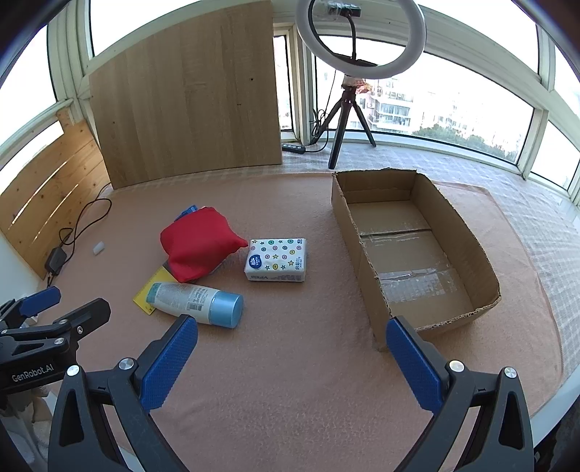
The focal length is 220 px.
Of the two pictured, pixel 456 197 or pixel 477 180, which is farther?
pixel 477 180

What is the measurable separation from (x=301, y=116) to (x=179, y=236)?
0.422 metres

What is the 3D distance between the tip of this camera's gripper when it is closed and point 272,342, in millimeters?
130

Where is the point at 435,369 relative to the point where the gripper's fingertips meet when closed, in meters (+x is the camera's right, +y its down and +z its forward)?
(0.051, 0.006, -0.069)

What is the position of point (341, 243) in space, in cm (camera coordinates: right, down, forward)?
(7.4, -1.3, 32.5)

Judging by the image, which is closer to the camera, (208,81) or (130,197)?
(208,81)

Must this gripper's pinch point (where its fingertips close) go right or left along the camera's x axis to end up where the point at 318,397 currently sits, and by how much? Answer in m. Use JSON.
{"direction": "right", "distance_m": 0.027}

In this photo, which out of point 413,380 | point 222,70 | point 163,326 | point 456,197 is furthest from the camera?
point 456,197

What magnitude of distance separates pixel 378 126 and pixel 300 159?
0.948 ft

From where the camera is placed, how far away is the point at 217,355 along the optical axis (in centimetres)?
23.1

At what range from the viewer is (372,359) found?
0.215m

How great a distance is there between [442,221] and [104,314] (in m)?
0.430

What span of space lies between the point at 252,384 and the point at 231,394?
0.027 meters

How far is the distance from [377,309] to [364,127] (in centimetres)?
47.2

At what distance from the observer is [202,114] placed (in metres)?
0.414

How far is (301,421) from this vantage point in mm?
179

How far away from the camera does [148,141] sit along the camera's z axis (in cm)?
44.8

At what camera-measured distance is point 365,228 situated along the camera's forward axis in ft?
1.092

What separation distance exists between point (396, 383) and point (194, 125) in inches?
23.88

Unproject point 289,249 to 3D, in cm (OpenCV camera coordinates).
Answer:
(-0.2, -0.3, 28.7)

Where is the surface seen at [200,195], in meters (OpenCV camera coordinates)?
(-0.193, -0.119, 0.438)

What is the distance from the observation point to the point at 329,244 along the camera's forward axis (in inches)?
12.83

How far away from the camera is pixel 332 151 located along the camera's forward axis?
454 mm

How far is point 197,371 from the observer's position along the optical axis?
21.7 centimetres

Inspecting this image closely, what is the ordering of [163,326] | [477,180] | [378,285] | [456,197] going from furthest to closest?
[477,180] > [456,197] > [163,326] > [378,285]

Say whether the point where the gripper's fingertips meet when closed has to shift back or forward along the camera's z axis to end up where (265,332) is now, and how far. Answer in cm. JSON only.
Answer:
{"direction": "forward", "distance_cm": 11.9}
